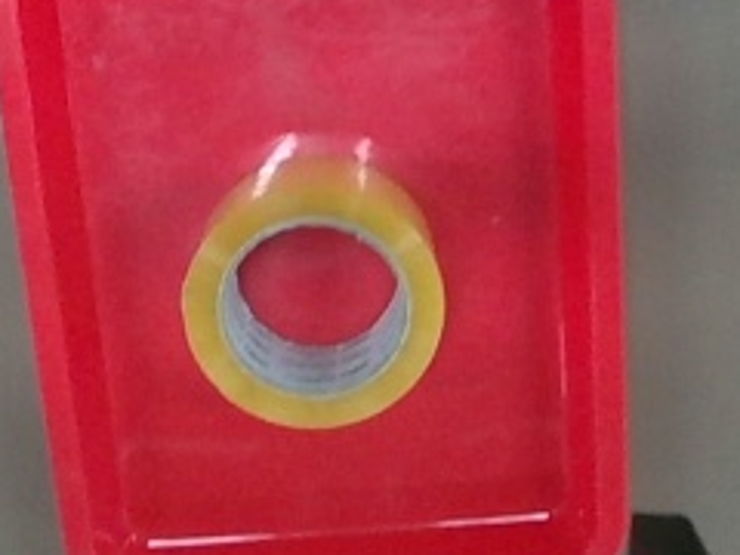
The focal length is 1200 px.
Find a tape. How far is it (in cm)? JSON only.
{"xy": [303, 383], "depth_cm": 53.1}
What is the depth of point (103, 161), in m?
0.55
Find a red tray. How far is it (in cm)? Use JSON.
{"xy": [371, 75], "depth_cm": 54.1}
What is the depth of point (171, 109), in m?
0.54
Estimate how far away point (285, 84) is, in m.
0.54
